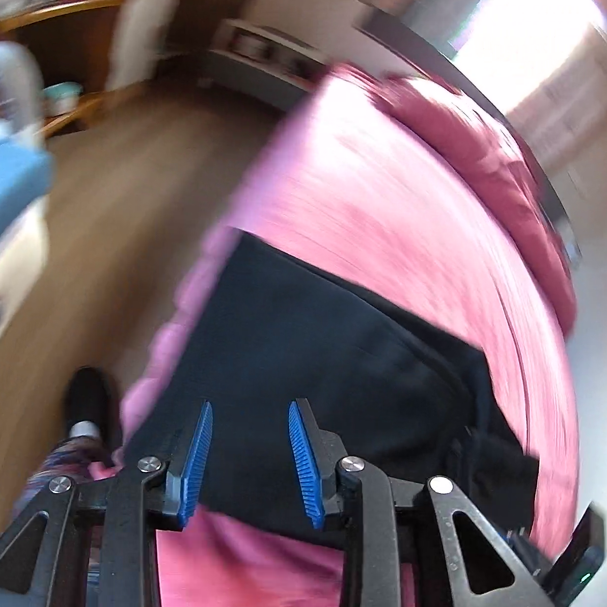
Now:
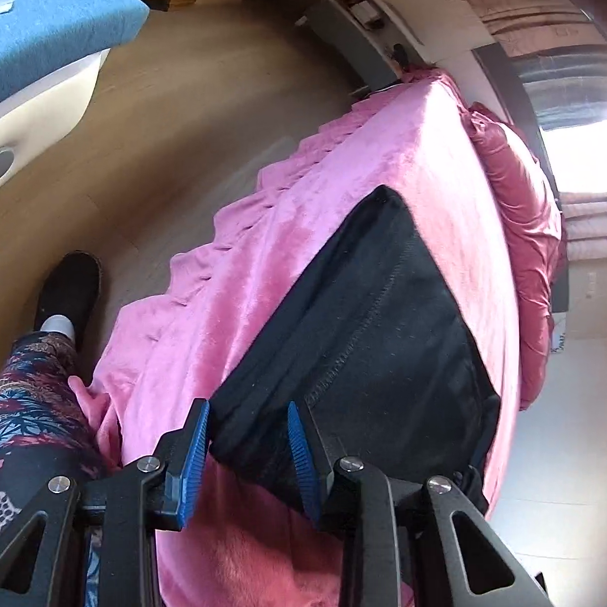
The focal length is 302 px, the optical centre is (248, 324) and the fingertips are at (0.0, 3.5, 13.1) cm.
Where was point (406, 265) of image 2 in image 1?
[282, 289]
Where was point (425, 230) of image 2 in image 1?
[319, 238]
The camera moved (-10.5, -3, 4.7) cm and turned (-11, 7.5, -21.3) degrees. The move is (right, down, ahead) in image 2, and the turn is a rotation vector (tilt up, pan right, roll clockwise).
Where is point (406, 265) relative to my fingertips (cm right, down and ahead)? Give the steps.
Match in image 1: (282, 289)
Lens distortion: too large to triangulate
Estimated depth ≈ 18.7 cm
Right of the camera ≈ 11.0 cm
Down from the camera ≈ -4.1 cm
Offset = (right, down, depth) - fingertips = (11.0, -4.1, 18.7) - (0.0, 3.5, 13.1) = (11.0, -7.6, 5.6) cm
If I closed now, would that point be between the fingertips? no
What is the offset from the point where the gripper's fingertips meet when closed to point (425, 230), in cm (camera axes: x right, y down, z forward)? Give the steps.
Match in image 1: (319, 238)
Lens distortion: too large to triangulate
Estimated depth ≈ 26.3 cm
Right of the camera ≈ 18.3 cm
Down from the camera ≈ -9.8 cm
Offset = (right, down, depth) - fingertips = (18.3, -9.8, 26.3) - (0.0, 3.5, 13.1) = (18.3, -13.3, 13.2) cm
If I closed now, would that point be between the fingertips? no
